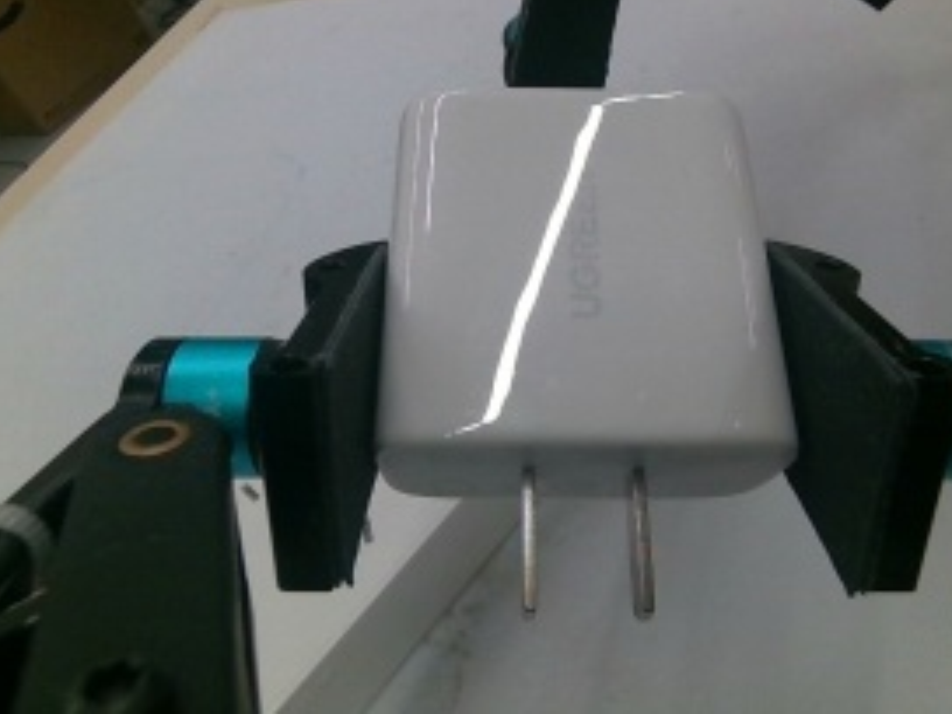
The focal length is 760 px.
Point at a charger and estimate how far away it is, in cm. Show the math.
Location: (582, 379)
Endpoints: (383, 353), (778, 353)
Span in pixels = 778 - 383 = 395 px
Physical span ≈ 4.7 cm
Distance from the camera = focal length × physical span / span in pixels = 760 × 4.7 / 395 = 9.0 cm
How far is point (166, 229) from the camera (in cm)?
38.9
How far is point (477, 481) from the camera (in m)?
0.091
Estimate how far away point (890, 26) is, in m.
0.333
